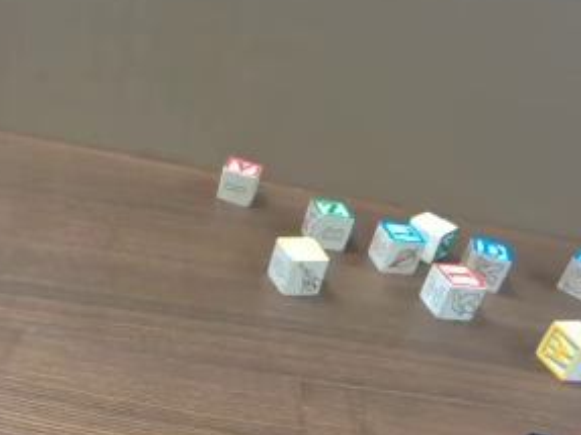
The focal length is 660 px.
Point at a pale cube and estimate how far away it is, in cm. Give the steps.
Pixel: (300, 259)
Opposite edges: (297, 237), (297, 294)
Apparent size = 294 − 237 = 57 px
Actual size ≈ 4.0 cm
Distance = focal length × actual size ÷ apparent size = 660 × 4.0 ÷ 57 = 46.3 cm
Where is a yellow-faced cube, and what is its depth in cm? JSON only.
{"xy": [573, 351], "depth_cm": 42.7}
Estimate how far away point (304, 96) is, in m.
0.60
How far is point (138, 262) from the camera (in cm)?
46.5
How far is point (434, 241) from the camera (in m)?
0.53
